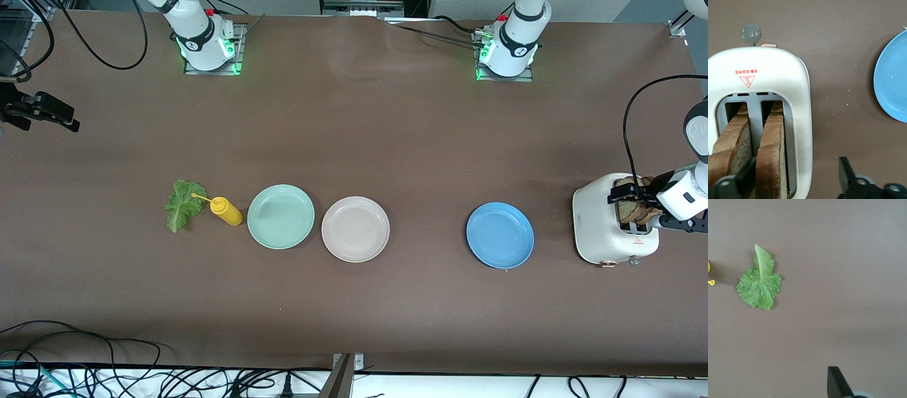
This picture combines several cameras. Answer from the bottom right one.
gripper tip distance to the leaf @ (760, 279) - 405 mm.
